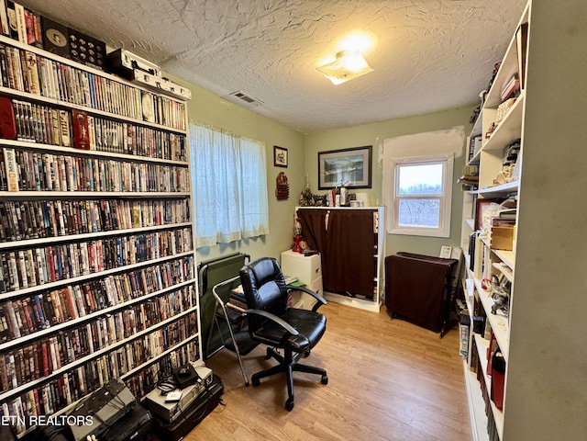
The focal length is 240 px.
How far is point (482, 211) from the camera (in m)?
1.805
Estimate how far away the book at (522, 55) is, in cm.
93.6
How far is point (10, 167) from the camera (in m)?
1.052
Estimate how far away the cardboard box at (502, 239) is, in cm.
116.0
